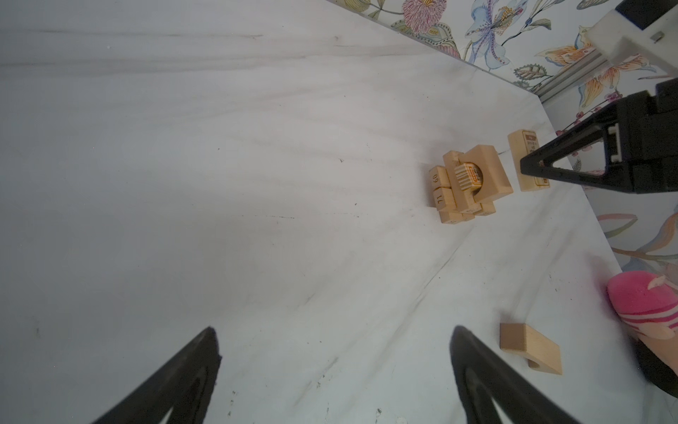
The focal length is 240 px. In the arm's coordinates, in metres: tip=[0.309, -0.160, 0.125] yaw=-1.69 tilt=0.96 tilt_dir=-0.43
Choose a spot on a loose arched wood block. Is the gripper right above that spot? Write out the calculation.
Loose arched wood block: at (531, 346)
Spot straight below the gripper: (274, 332)
Error right in the image ≈ 0.277 m
Error up in the image ≈ -0.019 m
Image right, in the arm's axes = (cos(yaw), sin(yaw)) = (cos(-1.69), sin(-1.69)) = (-0.119, -0.993)
Image up, in the arm's axes = (-sin(yaw), cos(yaw)) = (0.993, -0.119)
Move = error right × image right + error up × image up = 0.277 × (-0.119, -0.993) + (-0.019) × (0.993, -0.119) = (-0.052, -0.273) m
Goal = tip + move = (0.309, -0.160) + (-0.052, -0.273) = (0.257, -0.433) m
Distance to move = √((-0.052)² + (-0.273)²) = 0.278 m
Lined up (within 0.02 m)? 0.278 ≥ 0.02, so no
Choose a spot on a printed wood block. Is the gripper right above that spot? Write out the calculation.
Printed wood block: at (518, 150)
Spot straight below the gripper: (274, 332)
Error right in the image ≈ 0.218 m
Error up in the image ≈ 0.157 m
Image right, in the arm's axes = (cos(yaw), sin(yaw)) = (cos(-1.69), sin(-1.69)) = (-0.119, -0.993)
Image up, in the arm's axes = (-sin(yaw), cos(yaw)) = (0.993, -0.119)
Move = error right × image right + error up × image up = 0.218 × (-0.119, -0.993) + 0.157 × (0.993, -0.119) = (0.130, -0.235) m
Goal = tip + move = (0.309, -0.160) + (0.130, -0.235) = (0.439, -0.395) m
Distance to move = √(0.130² + (-0.235)²) = 0.269 m
Lined up (within 0.02 m)? 0.269 ≥ 0.02, so no
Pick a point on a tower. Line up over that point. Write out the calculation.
Tower: at (466, 187)
Spot straight below the gripper: (274, 332)
Error right in the image ≈ 0.198 m
Error up in the image ≈ 0.139 m
Image right, in the arm's axes = (cos(yaw), sin(yaw)) = (cos(-1.69), sin(-1.69)) = (-0.119, -0.993)
Image up, in the arm's axes = (-sin(yaw), cos(yaw)) = (0.993, -0.119)
Move = error right × image right + error up × image up = 0.198 × (-0.119, -0.993) + 0.139 × (0.993, -0.119) = (0.114, -0.213) m
Goal = tip + move = (0.309, -0.160) + (0.114, -0.213) = (0.423, -0.373) m
Distance to move = √(0.114² + (-0.213)²) = 0.242 m
Lined up to begin with (within 0.02 m)? 0.242 ≥ 0.02, so no
